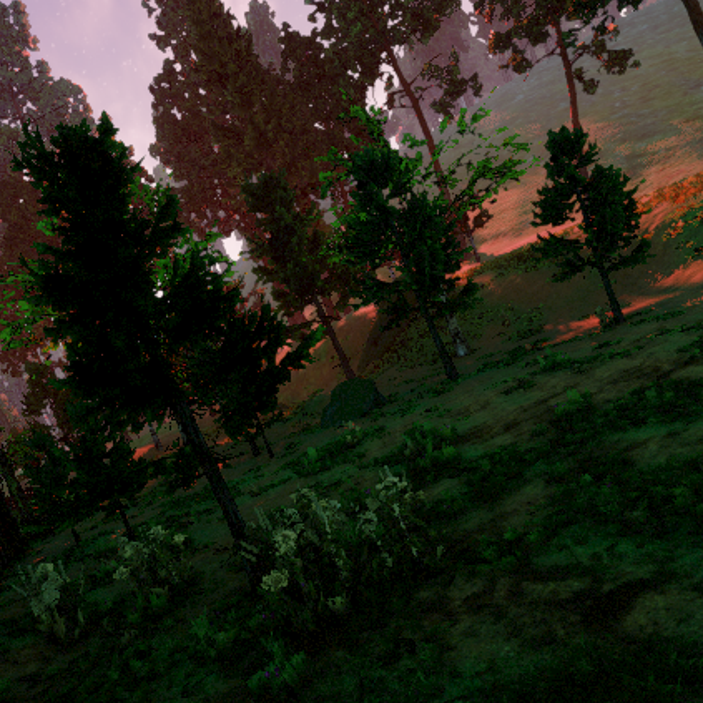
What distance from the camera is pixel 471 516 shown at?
6349 mm

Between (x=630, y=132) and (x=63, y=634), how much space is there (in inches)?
2556

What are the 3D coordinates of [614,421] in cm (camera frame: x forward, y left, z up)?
(779, -360, -103)

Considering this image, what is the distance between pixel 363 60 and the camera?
45.1 m

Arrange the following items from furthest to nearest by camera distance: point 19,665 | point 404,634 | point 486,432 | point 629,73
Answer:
point 629,73 > point 486,432 > point 19,665 > point 404,634

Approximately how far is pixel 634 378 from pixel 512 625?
7.41m

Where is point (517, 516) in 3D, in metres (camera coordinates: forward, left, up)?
(5.79, -1.77, -1.80)

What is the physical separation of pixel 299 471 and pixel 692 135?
171ft

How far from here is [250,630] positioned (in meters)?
5.41

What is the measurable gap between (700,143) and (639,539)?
53.8 meters

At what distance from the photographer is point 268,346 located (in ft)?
20.0

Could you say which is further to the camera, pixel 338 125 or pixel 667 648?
pixel 338 125

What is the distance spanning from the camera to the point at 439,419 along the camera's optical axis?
44.3 feet

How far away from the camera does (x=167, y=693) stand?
15.2 ft

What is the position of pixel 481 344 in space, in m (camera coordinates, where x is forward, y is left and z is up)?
(26.94, -6.13, 0.12)

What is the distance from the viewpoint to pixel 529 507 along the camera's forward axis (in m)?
5.90

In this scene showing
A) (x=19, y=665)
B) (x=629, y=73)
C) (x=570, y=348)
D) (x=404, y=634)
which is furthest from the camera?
(x=629, y=73)

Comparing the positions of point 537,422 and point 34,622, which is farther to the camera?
point 537,422

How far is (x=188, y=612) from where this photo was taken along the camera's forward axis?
6.53m

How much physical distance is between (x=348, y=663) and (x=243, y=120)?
5521 cm

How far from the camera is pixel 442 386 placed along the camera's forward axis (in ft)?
61.7

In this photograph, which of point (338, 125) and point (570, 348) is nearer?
point (570, 348)

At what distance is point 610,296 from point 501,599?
51.4ft
